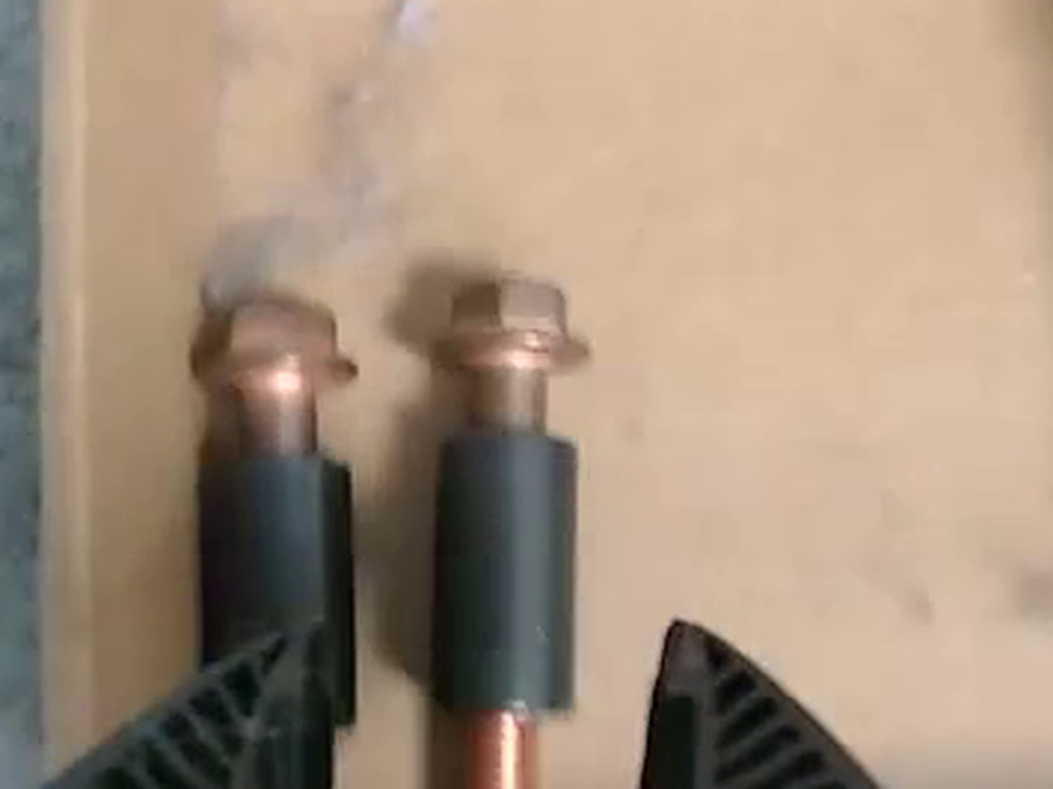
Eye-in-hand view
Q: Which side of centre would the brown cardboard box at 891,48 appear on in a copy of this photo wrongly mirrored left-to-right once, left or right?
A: Left.
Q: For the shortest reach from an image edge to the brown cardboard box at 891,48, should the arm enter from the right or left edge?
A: Right.
